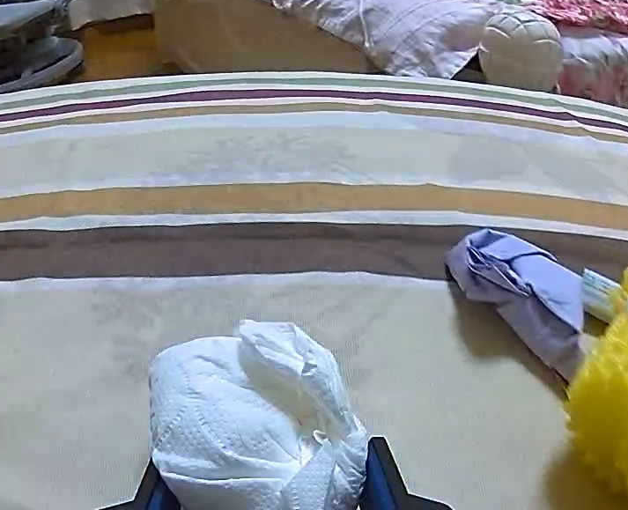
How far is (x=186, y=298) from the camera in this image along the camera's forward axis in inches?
6.94

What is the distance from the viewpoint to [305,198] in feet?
0.732

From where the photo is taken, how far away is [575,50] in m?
0.581

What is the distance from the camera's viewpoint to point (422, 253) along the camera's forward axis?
0.654 ft

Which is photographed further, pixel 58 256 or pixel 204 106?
pixel 204 106

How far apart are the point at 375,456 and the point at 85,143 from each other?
0.756 feet

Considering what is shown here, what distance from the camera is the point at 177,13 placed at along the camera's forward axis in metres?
1.735

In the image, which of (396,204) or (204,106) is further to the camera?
(204,106)

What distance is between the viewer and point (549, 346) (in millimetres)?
153

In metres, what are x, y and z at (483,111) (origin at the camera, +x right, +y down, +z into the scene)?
(0.102, -0.088, 0.306)

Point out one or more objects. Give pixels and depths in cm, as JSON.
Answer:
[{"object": "white paper wad", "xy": [257, 439], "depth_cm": 9.8}]

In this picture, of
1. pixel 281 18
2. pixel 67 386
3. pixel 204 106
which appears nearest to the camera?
pixel 67 386

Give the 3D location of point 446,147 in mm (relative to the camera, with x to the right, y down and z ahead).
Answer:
(67, -55, 266)

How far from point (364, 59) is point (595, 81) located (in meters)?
0.304

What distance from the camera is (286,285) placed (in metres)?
0.182

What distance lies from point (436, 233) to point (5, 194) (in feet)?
0.640

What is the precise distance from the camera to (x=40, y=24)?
6.614ft

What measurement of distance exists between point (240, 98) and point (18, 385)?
8.37 inches
